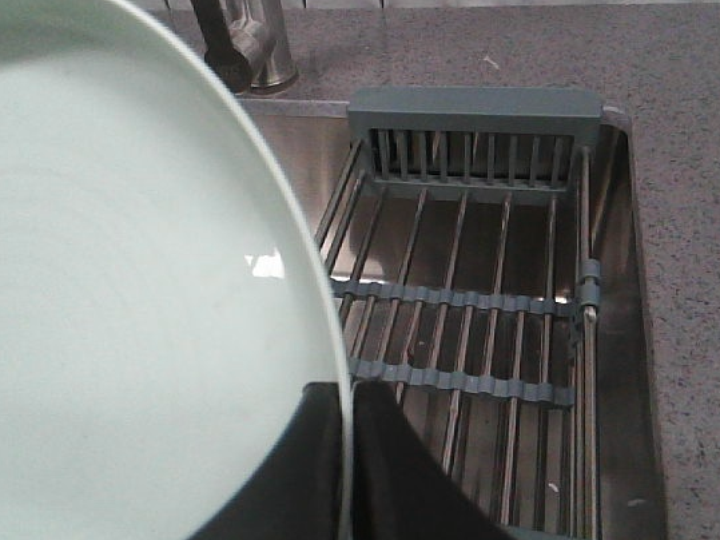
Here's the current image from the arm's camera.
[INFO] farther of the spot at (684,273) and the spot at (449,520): The spot at (684,273).
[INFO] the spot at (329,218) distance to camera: 0.471 metres.
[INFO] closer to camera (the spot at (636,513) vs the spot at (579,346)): The spot at (636,513).
